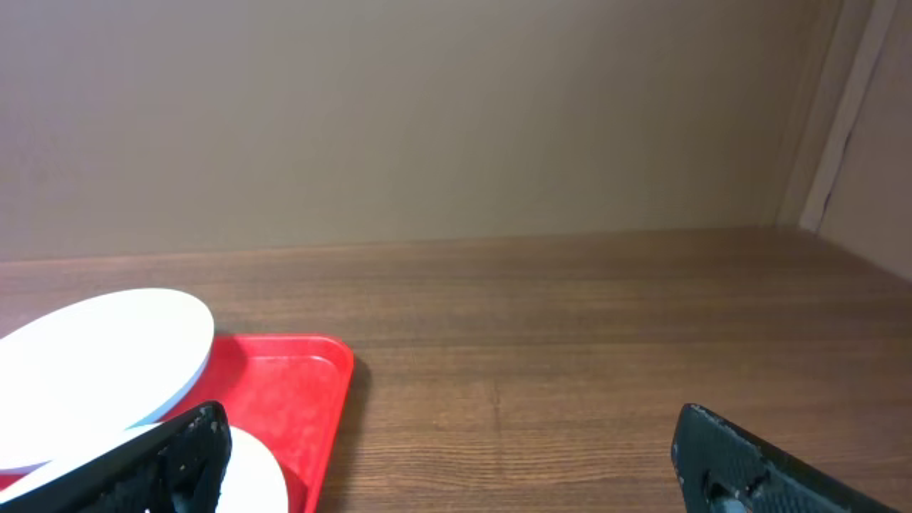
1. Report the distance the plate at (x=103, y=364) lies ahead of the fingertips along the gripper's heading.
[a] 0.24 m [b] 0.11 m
[a] 0.24 m
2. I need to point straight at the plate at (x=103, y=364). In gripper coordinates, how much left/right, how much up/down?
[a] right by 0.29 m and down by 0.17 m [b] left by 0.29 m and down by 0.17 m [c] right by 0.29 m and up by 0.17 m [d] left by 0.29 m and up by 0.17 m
[b] left by 0.29 m and down by 0.17 m
